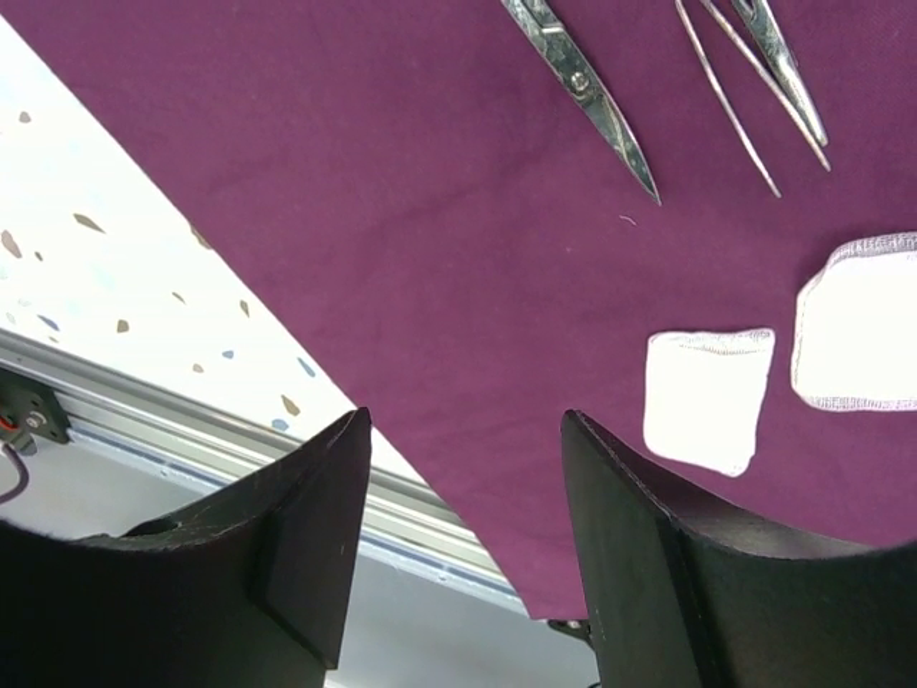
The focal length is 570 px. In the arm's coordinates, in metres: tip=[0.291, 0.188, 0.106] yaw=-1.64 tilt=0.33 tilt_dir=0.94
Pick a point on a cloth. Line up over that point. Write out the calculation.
Cloth: at (358, 187)
Where the gripper would land: (535, 247)
Error right in the image: about -0.072 m
Error up in the image: about 0.016 m
Image right, in the arm's axes = (cos(yaw), sin(yaw)) = (cos(-1.64), sin(-1.64)) = (-0.069, -0.998)
Image up, in the arm's axes = (-sin(yaw), cos(yaw)) = (0.998, -0.069)
Move = error right * image right + error up * image up = -0.072 * (-0.069, -0.998) + 0.016 * (0.998, -0.069) = (0.021, 0.071) m
New position = tip + move = (0.291, 0.188) + (0.021, 0.071) = (0.312, 0.259) m
Length of the move = sqrt(0.021^2 + 0.071^2) = 0.074 m
Lined up before the move (within 0.02 m)? 0.074 >= 0.02, so no
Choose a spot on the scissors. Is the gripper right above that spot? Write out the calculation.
Scissors: at (586, 86)
Where the gripper would land: (535, 247)
Error right in the image: about 0.013 m
Error up in the image: about 0.061 m
Image right, in the arm's axes = (cos(yaw), sin(yaw)) = (cos(-1.64), sin(-1.64)) = (-0.069, -0.998)
Image up, in the arm's axes = (-sin(yaw), cos(yaw)) = (0.998, -0.069)
Move = error right * image right + error up * image up = 0.013 * (-0.069, -0.998) + 0.061 * (0.998, -0.069) = (0.060, -0.017) m
New position = tip + move = (0.291, 0.188) + (0.060, -0.017) = (0.351, 0.171) m
Length of the move = sqrt(0.060^2 + (-0.017)^2) = 0.062 m
Lined up (within 0.02 m)? 0.062 >= 0.02, so no
